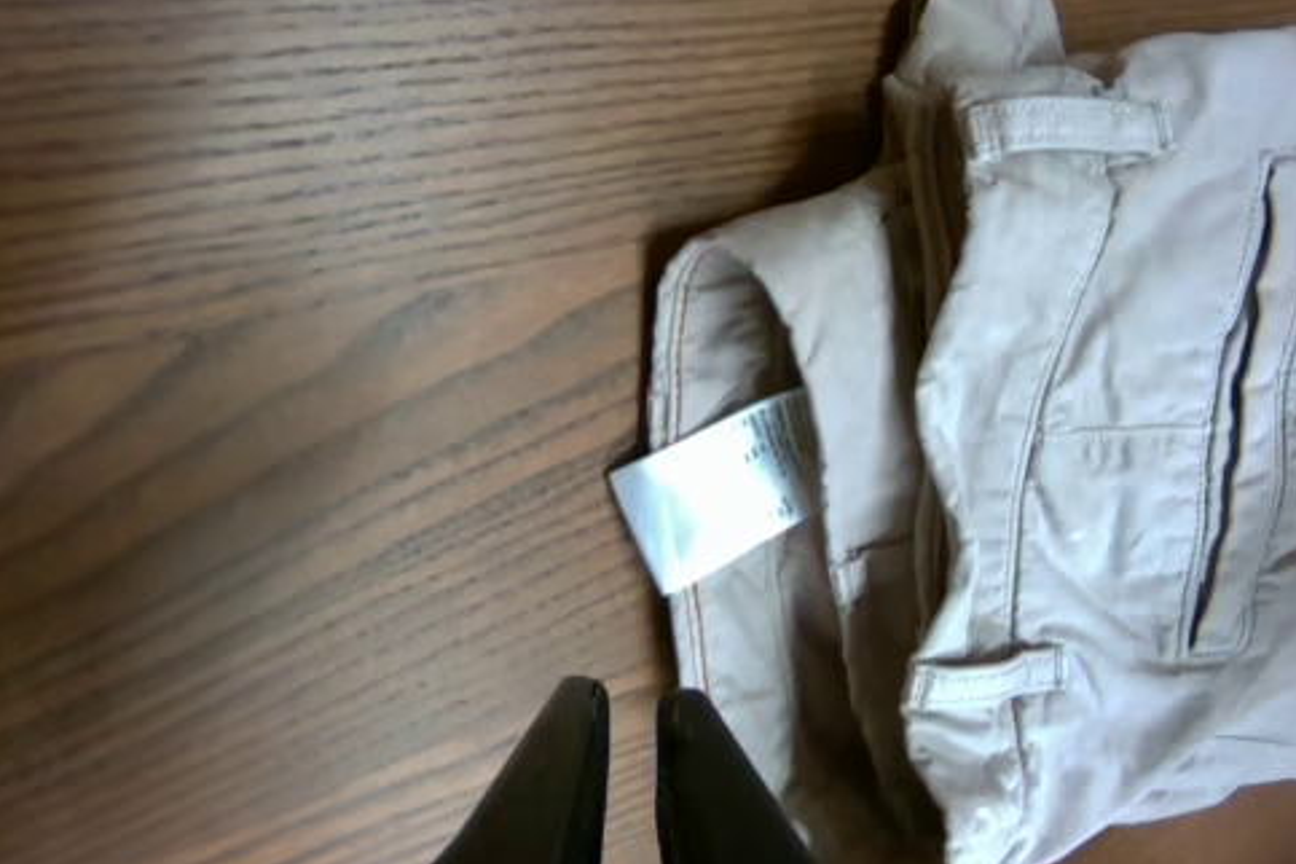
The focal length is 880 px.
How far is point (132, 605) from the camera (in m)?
0.188
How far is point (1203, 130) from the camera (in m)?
0.209
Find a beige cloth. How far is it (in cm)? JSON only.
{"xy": [1055, 634], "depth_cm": 21.8}
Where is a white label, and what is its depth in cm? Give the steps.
Position in the image: (717, 492)
Edges: (702, 429), (756, 543)
Size in the image = √((756 − 702)² + (543 − 429)²) = 126 px
Actual size ≈ 3.4 cm
Distance from the camera = focal length × actual size / size in the image = 880 × 3.4 / 126 = 23.7 cm
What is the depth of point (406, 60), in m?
0.185
